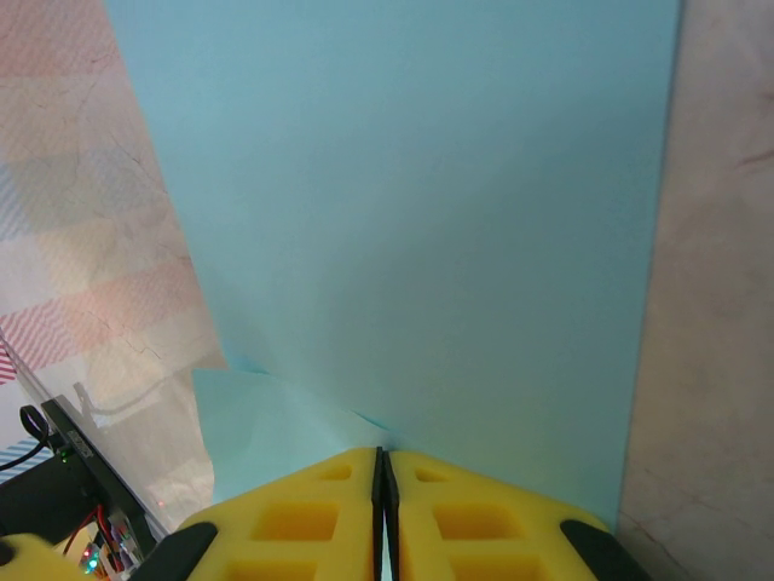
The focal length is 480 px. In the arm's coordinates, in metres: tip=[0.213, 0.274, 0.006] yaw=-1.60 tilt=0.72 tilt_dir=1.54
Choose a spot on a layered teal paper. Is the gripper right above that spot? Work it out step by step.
Layered teal paper: pixel (413, 184)
Where the gripper would land: (392, 468)
Gap right in the image ≈ 0.005 m
Gap up in the image ≈ 0.057 m
Image right, in the arm's axes = (cos(yaw), sin(yaw)) = (cos(-1.60), sin(-1.60)) = (-0.029, -1.000)
Image up, in the arm's axes = (-sin(yaw), cos(yaw)) = (1.000, -0.029)
Move = gap right * image right + gap up * image up = 0.005 * (-0.029, -1.000) + 0.057 * (1.000, -0.029) = (0.057, -0.007) m
Goal = tip + move = (0.213, 0.274) + (0.057, -0.007) = (0.270, 0.267) m
Length of the move = sqrt(0.057^2 + (-0.007)^2) = 0.057 m
Lined up (within 0.02 m)? 0.057 >= 0.02, so no
